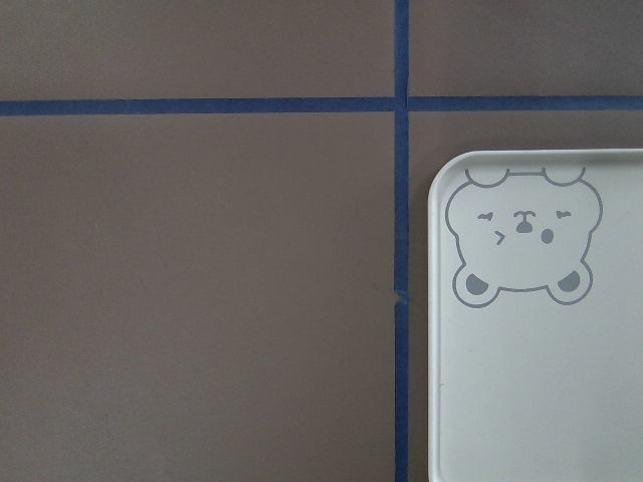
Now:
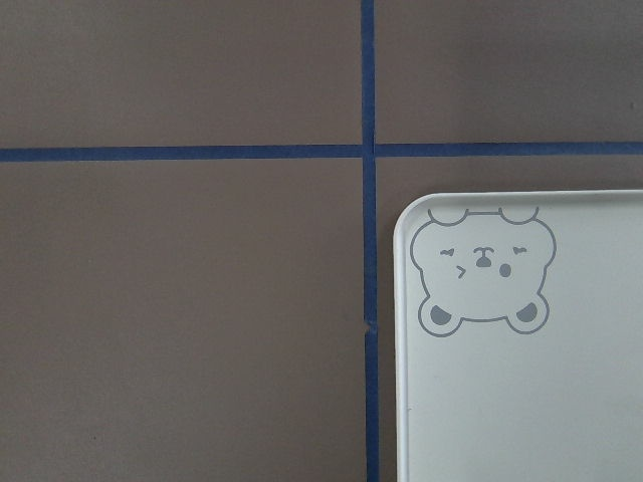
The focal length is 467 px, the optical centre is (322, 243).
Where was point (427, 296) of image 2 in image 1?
[463, 264]
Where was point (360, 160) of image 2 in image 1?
[391, 114]
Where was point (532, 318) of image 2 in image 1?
[575, 288]
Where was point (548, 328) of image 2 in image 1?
[590, 298]
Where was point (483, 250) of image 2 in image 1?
[524, 214]
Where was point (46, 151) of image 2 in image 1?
[46, 104]
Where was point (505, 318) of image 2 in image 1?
[546, 288]
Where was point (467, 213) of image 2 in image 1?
[508, 173]
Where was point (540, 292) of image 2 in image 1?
[583, 260]
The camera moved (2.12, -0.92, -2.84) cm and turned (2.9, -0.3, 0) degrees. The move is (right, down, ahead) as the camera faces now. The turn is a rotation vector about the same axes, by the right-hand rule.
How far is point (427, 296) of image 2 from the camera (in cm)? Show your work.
Match in image 1: (463, 264)
Lens distortion: small
Corrected for the turn = (463, 264) rotated by (-2.9, 0.3, 0) degrees = (466, 288)
Shift in x = 466 - 427 = 39 px
Pixels from centre = 466 - 322 = 144 px
Depth = (focal length * move right - pixels from centre * move ahead) / shift = (467 * 2.12 - 144 * (-2.84)) / 39 = (990.04 - (-408.96)) / 39 = 1399 / 39 = 35.9 cm
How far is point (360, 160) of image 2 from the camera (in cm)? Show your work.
Match in image 1: (391, 114)
Lens distortion: small
Corrected for the turn = (391, 114) rotated by (-2.9, 0.3, 0) degrees = (393, 139)
Shift in x = 393 - 360 = 33 px
Pixels from centre = 393 - 322 = 71 px
Depth = (focal length * move right - pixels from centre * move ahead) / shift = (467 * 2.12 - 71 * (-2.84)) / 33 = (990.04 - (-201.64)) / 33 = 1191.68 / 33 = 36.1 cm
